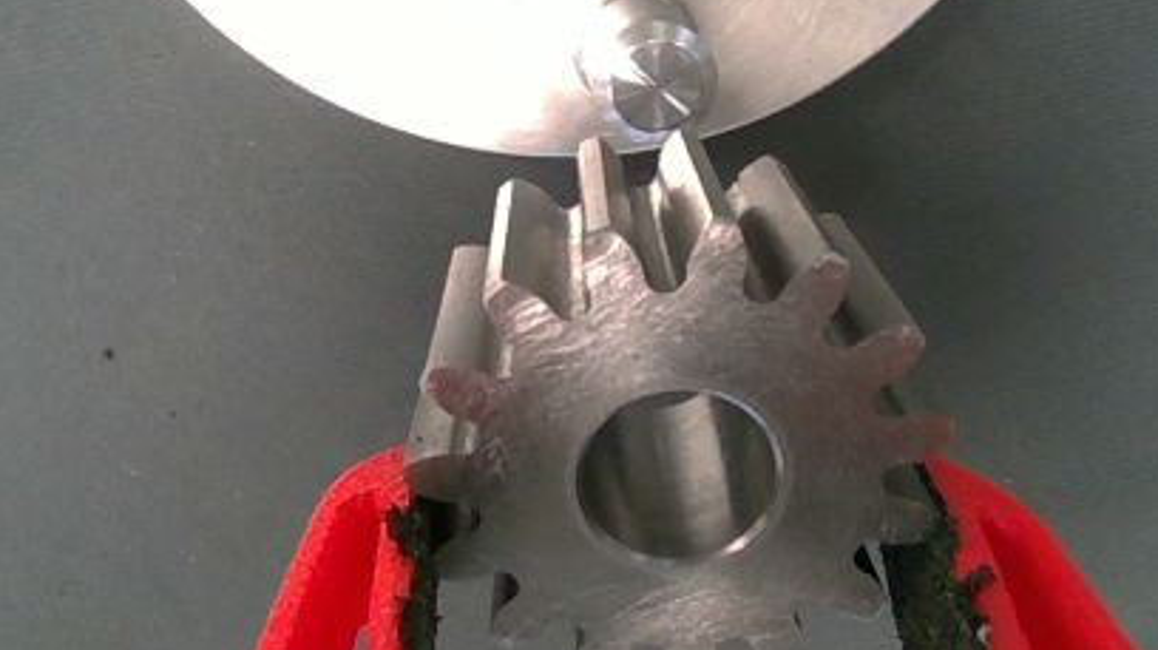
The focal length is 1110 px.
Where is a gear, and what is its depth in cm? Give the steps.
Pixel: (657, 424)
Endpoints: (527, 185), (802, 649)
Apparent size = √((802 − 527)² + (649 − 185)²) = 539 px
True size ≈ 4.8 cm
Distance from the camera = focal length × true size ÷ apparent size = 1110 × 4.8 ÷ 539 = 9.9 cm
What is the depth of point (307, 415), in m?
0.172
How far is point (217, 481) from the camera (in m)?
0.175
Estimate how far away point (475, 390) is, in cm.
8.1
